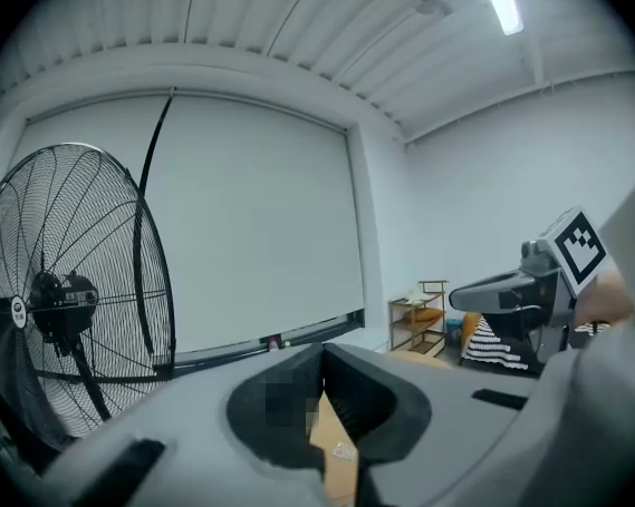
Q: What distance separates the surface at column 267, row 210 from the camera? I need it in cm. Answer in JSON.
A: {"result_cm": 119.9}
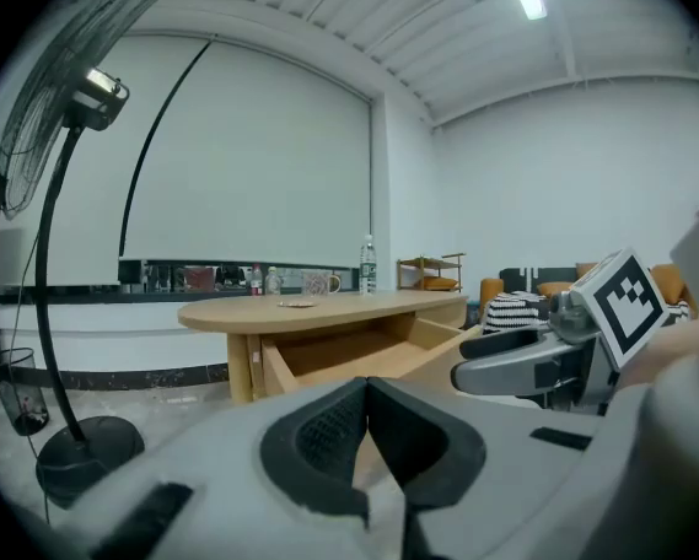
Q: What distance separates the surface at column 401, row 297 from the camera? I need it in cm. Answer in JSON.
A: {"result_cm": 55.6}
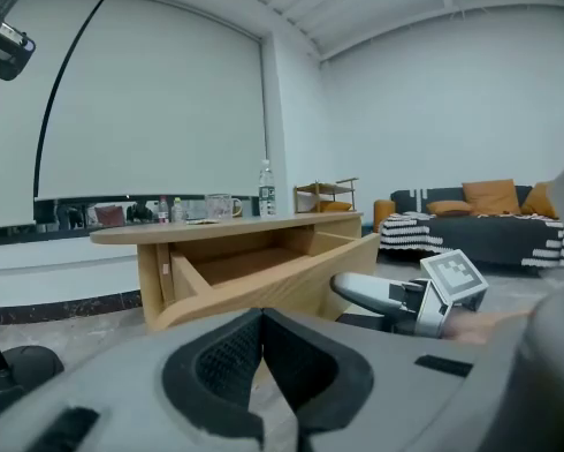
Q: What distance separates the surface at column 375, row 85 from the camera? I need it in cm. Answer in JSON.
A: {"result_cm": 176.4}
